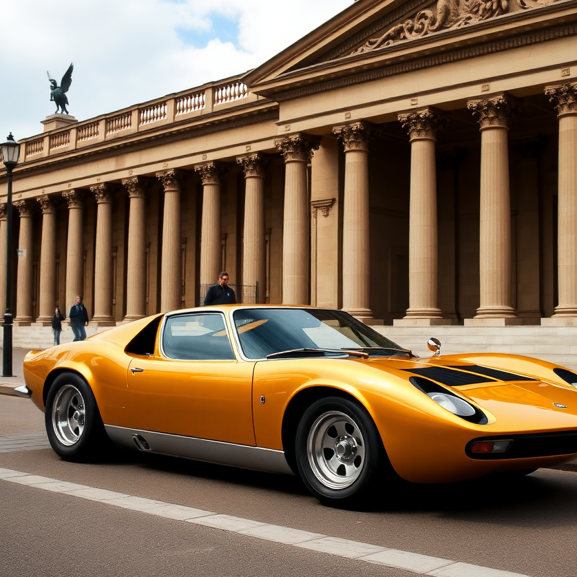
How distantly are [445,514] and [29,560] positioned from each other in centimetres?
274

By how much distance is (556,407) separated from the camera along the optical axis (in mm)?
5773

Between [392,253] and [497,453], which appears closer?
[497,453]

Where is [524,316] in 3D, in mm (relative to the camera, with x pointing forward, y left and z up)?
(31615, -8883, -1050)

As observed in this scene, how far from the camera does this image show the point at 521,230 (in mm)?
32467

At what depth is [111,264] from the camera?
4123 centimetres

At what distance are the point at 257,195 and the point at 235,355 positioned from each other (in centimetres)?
2732

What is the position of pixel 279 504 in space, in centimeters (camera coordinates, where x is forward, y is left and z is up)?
(620, 7, -159)

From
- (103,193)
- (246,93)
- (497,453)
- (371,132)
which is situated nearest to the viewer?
(497,453)

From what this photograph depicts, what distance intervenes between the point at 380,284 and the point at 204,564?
91.9 ft

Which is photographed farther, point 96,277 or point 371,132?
point 96,277

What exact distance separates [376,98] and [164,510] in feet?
76.9

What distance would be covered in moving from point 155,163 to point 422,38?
16.1 metres

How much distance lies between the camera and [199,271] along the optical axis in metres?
43.4

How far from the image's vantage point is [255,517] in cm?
575

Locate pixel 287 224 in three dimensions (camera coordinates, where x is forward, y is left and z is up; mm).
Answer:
(30339, 36, 2287)

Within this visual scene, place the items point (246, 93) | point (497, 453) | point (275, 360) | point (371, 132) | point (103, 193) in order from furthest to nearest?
point (103, 193), point (246, 93), point (371, 132), point (275, 360), point (497, 453)

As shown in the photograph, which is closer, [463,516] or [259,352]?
[463,516]

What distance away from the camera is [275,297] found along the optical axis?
38768 millimetres

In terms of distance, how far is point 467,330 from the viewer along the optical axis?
24.5 metres

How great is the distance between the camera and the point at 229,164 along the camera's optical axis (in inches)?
1445

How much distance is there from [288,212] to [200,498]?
2429 centimetres

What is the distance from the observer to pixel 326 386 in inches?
234
